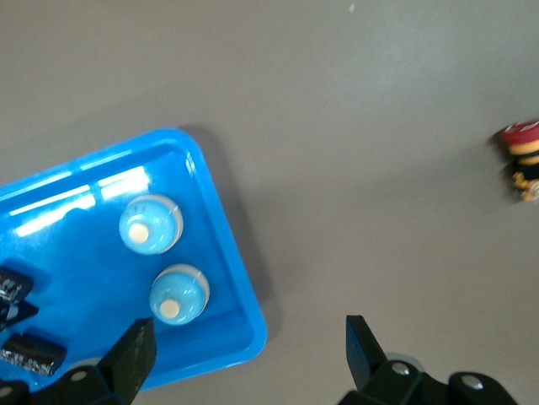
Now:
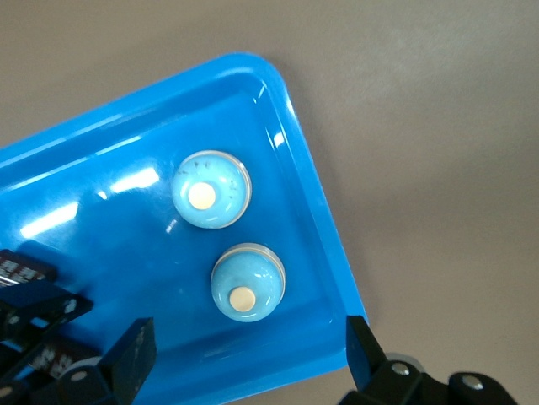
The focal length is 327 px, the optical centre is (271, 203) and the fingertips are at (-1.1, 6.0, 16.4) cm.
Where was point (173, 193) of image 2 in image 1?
[119, 229]
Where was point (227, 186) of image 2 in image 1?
[159, 224]
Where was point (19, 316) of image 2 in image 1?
out of view
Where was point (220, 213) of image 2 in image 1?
[155, 244]
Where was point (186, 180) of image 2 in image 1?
[128, 221]
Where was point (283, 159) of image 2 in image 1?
[204, 205]
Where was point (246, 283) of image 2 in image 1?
[172, 296]
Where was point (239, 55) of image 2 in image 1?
[167, 130]
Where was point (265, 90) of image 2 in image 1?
[189, 155]
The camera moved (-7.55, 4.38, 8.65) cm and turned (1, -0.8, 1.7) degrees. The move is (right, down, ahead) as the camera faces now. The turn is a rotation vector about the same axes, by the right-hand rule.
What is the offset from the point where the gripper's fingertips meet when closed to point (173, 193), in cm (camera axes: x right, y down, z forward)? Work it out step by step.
Match in image 1: (119, 229)
Lens distortion: small
With the camera's turn undone = (119, 229) rotated by (-1, 0.8, -1.7) degrees = (125, 239)
Shift in x = 125 - 173 = -48 px
Pixels from centre = 125 - 271 = -146 px
Depth = (focal length * move right - pixels from centre * move ahead) / shift = (327 * (-7.55) - (-146) * 8.65) / (-48) = (-2468.85 - (-1262.9)) / (-48) = -1205.95 / (-48) = 25.1 cm
Right of the camera = (x - centre x) * depth / focal length = (173 - 271) * 25.1 / 327 = -7.5 cm
Down from the camera = (y - centre y) * depth / focal length = (193 - 203) * 25.1 / 327 = -0.8 cm
Offset = (right, down, depth) - fingertips = (-7.5, -0.8, 25.1) - (-1.1, 6.0, 16.4) = (-6.4, -6.8, 8.7) cm
Would the fingertips close on that exact spot? no
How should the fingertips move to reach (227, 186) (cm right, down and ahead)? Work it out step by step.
Match in image 1: (159, 224)
Lens distortion: small
With the camera's turn undone = (159, 224) rotated by (-1, 0.8, -1.7) degrees = (165, 233)
Shift in x = 165 - 227 = -62 px
Pixels from centre = 165 - 271 = -106 px
Depth = (focal length * move right - pixels from centre * move ahead) / shift = (327 * (-7.55) - (-106) * 8.65) / (-62) = (-2468.85 - (-916.9)) / (-62) = -1551.95 / (-62) = 25.0 cm
Right of the camera = (x - centre x) * depth / focal length = (227 - 271) * 25.0 / 327 = -3.4 cm
Down from the camera = (y - centre y) * depth / focal length = (186 - 203) * 25.0 / 327 = -1.3 cm
Offset = (right, down, depth) - fingertips = (-3.4, -1.3, 25.0) - (-1.1, 6.0, 16.4) = (-2.3, -7.3, 8.6) cm
Would the fingertips close on that exact spot? no
